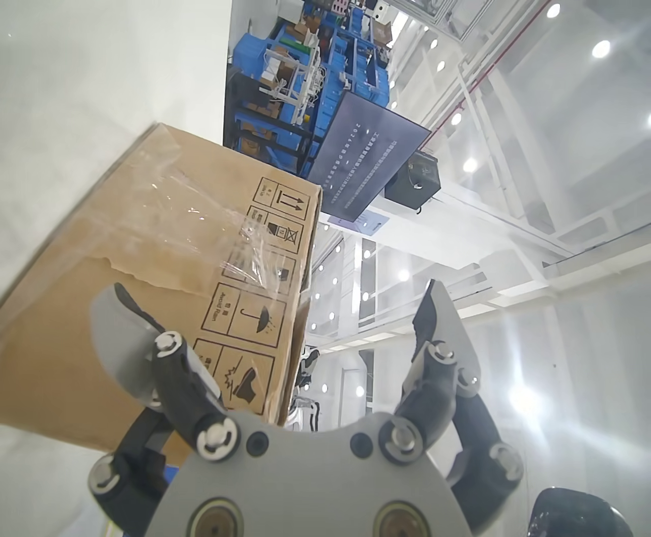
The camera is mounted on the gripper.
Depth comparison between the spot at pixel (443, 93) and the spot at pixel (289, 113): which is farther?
spot at pixel (443, 93)
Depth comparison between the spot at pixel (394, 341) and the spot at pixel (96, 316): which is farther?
spot at pixel (394, 341)
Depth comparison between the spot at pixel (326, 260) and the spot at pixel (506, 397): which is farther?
spot at pixel (326, 260)
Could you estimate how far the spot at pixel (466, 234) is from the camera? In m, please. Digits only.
4.13
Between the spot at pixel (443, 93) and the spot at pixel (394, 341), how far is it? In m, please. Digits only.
5.68
